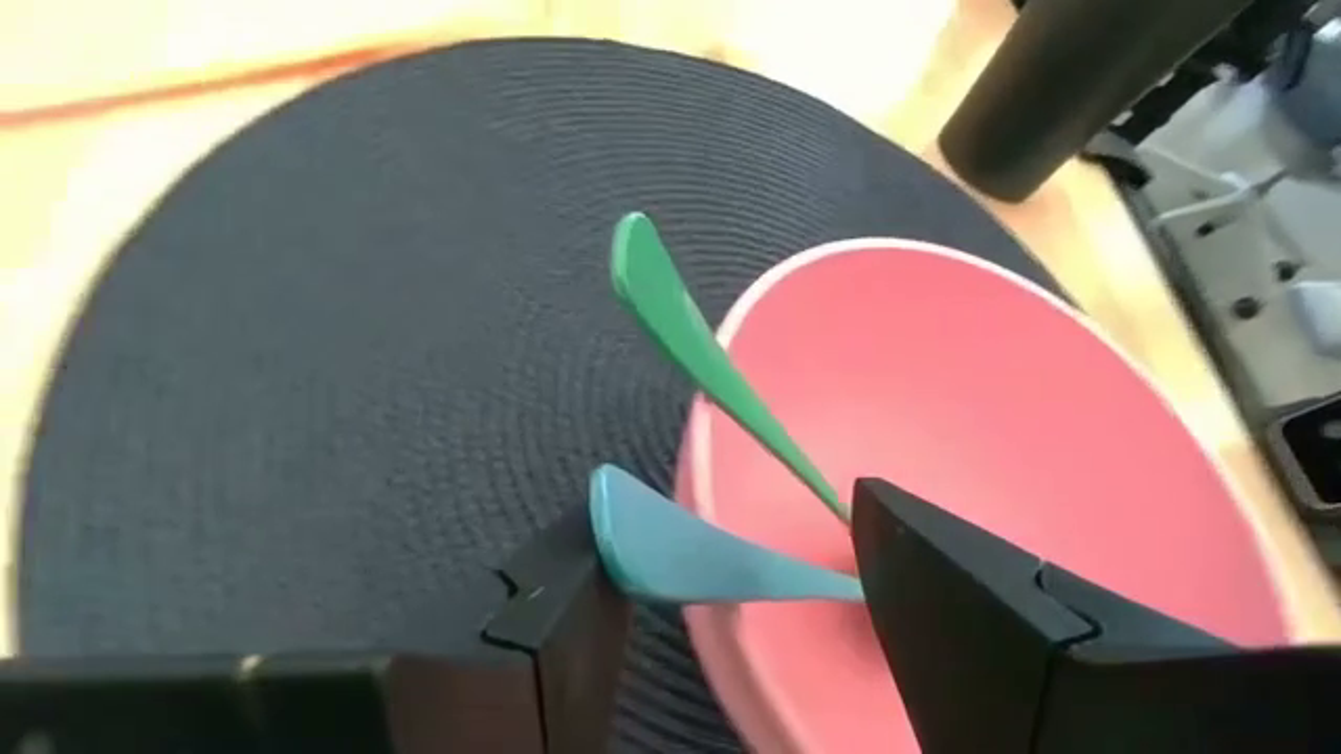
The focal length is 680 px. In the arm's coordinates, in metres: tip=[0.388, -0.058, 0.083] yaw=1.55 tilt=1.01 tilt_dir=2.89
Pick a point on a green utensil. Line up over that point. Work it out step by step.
Green utensil: pixel (702, 363)
Where the gripper would land: (711, 530)
Error right in the picture ≈ -0.005 m
Error up in the picture ≈ 0.028 m
Picture right, in the arm's axes = (cos(yaw), sin(yaw)) = (cos(1.55), sin(1.55)) = (0.021, 1.000)
Picture up, in the arm's axes = (-sin(yaw), cos(yaw)) = (-1.000, 0.021)
Move = error right × picture right + error up × picture up = -0.005 × (0.021, 1.000) + 0.028 × (-1.000, 0.021) = (-0.028, -0.004) m
New position = tip + move = (0.388, -0.058) + (-0.028, -0.004) = (0.360, -0.062) m
Distance to move = √((-0.028)² + (-0.004)²) = 0.028 m
Lined up before moving (within 0.02 m)? 0.028 ≥ 0.02, so no
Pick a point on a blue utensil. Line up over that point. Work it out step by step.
Blue utensil: pixel (702, 560)
Where the gripper would land: (711, 530)
Error right in the picture ≈ -0.007 m
Error up in the picture ≈ -0.011 m
Picture right, in the arm's axes = (cos(yaw), sin(yaw)) = (cos(1.55), sin(1.55)) = (0.021, 1.000)
Picture up, in the arm's axes = (-sin(yaw), cos(yaw)) = (-1.000, 0.021)
Move = error right × picture right + error up × picture up = -0.007 × (0.021, 1.000) + (-0.011) × (-1.000, 0.021) = (0.011, -0.007) m
New position = tip + move = (0.388, -0.058) + (0.011, -0.007) = (0.399, -0.065) m
Distance to move = √(0.011² + (-0.007)²) = 0.013 m
Lined up before moving (within 0.02 m)? 0.013 < 0.02, so yes
